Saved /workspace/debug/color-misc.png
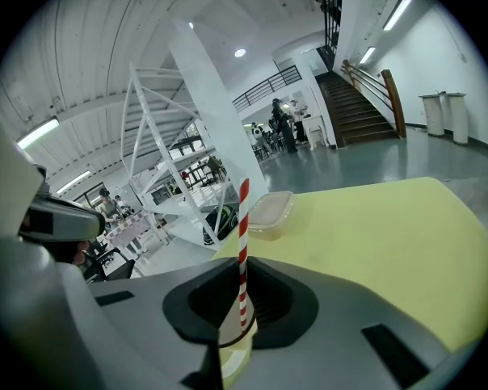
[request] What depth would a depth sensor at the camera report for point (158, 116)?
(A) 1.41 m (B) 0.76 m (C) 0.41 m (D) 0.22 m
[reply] B
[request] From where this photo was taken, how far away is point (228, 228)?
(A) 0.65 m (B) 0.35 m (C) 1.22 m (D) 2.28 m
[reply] C
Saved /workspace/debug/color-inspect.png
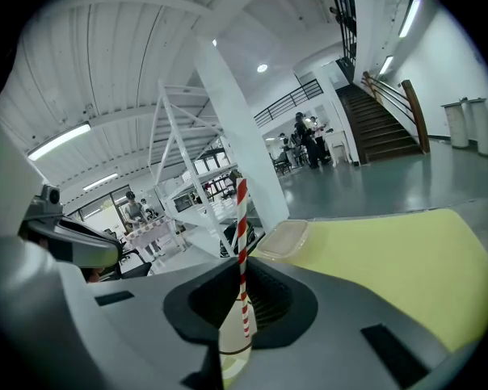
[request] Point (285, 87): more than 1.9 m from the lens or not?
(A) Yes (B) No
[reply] A
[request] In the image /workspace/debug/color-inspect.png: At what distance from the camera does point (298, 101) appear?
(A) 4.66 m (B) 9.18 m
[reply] A
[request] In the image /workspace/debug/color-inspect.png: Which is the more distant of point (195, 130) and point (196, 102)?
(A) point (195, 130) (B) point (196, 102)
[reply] B
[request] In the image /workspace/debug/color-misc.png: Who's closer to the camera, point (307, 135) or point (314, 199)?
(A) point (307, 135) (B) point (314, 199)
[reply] B
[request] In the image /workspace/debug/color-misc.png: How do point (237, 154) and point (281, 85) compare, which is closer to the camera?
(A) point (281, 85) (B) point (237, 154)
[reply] B
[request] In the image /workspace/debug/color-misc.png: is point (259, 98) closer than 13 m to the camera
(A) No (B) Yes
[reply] B
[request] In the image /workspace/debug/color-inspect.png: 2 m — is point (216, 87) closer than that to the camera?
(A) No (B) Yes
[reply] B
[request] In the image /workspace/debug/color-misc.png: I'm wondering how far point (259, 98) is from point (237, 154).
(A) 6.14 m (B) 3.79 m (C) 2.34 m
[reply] A
